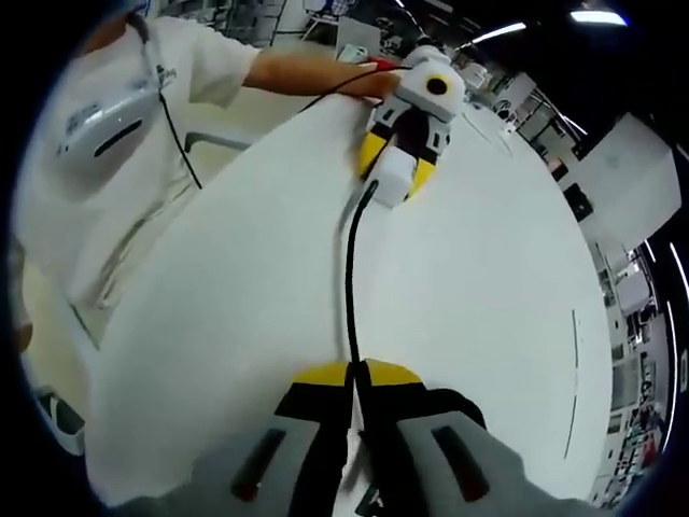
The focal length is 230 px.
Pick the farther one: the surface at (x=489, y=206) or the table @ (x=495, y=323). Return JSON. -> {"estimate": "surface at (x=489, y=206)"}
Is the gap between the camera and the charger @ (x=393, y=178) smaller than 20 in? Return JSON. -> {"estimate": true}
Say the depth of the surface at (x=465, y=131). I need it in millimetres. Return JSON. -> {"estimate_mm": 467}
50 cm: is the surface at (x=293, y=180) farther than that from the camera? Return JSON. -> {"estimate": false}
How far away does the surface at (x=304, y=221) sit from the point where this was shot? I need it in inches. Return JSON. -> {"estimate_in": 6.7}
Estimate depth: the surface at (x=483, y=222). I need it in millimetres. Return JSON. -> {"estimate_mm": 272}
